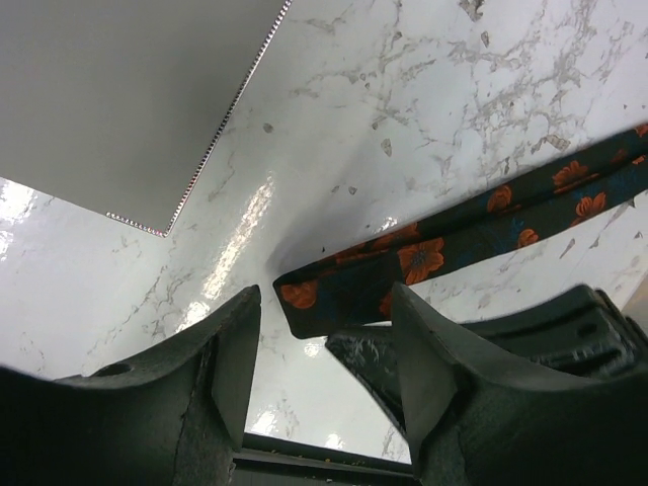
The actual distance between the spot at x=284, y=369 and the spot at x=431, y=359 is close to 20.2 centimetres.
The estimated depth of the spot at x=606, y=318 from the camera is 14.7 centimetres.
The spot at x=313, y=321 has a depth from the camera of 23.1 centimetres.
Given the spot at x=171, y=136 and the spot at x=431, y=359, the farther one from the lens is the spot at x=171, y=136.
